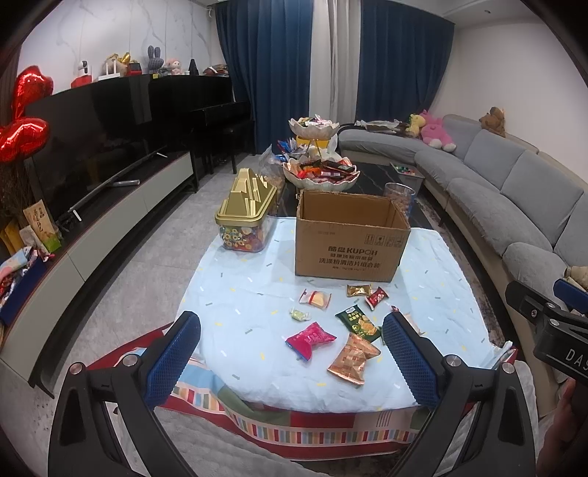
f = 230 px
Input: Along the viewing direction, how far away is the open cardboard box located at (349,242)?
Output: 444 mm
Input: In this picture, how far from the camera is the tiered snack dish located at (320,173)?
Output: 747 mm
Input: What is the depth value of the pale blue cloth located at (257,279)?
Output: 517 mm
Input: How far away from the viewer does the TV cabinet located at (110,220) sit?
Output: 935 mm
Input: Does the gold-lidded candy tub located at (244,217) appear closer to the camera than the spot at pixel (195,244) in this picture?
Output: yes
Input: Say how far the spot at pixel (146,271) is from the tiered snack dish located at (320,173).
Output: 1068 mm
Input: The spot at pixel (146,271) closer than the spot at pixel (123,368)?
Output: no
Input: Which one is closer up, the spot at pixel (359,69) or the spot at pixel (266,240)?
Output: the spot at pixel (266,240)
